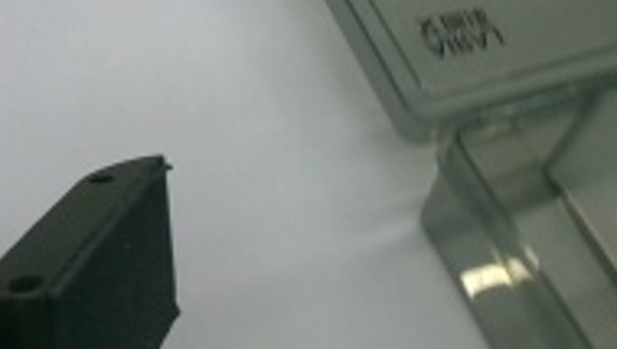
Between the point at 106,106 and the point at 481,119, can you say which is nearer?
the point at 481,119

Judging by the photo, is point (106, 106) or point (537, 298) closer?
point (537, 298)

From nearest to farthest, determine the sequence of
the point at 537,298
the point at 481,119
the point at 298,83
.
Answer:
the point at 537,298
the point at 481,119
the point at 298,83

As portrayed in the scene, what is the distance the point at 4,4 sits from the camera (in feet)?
0.74

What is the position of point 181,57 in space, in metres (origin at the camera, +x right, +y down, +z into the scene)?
(-0.039, -0.037, 0.224)

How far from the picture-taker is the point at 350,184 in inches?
8.10

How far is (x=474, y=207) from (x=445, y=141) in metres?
0.02

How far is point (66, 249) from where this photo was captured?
0.08 metres

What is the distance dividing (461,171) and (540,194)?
0.05 metres

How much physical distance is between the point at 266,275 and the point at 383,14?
0.318ft

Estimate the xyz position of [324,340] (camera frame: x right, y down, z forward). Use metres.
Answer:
(0.004, 0.042, 0.179)

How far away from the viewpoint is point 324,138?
0.702ft

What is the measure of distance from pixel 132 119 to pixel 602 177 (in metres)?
0.14

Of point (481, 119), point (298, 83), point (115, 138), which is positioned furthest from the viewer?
point (298, 83)

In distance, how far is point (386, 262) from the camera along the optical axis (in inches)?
7.62

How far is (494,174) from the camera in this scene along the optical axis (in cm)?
21.0

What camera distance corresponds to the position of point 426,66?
0.704 ft

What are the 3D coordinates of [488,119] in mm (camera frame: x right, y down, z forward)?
(45, -14, 175)

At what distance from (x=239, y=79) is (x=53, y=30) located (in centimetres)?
5.9

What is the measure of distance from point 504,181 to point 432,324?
0.171ft

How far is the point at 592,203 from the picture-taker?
7.88 inches

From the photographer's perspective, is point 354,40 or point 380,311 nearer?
point 380,311

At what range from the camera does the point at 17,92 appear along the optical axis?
20.8cm
